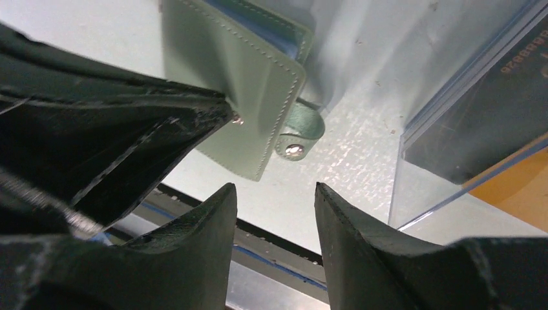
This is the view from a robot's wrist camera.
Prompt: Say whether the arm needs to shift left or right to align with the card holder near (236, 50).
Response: Looks like left.

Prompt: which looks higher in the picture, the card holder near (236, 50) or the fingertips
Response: The card holder near (236, 50) is higher in the picture.

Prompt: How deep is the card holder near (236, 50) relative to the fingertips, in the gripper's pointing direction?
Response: The card holder near (236, 50) is 3.3 centimeters ahead.

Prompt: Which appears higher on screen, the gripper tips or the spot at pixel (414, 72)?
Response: In the shot, the spot at pixel (414, 72) appears higher than the gripper tips.

